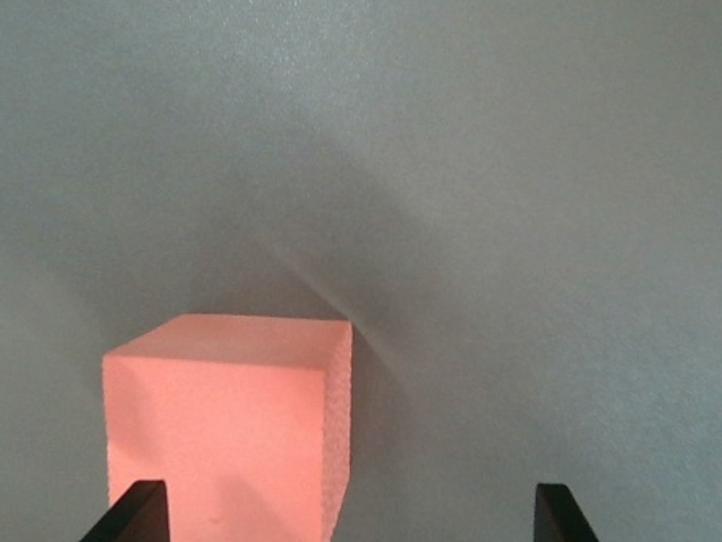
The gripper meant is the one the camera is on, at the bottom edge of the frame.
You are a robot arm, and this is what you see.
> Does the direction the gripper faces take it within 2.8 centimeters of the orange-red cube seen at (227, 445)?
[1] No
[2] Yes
1
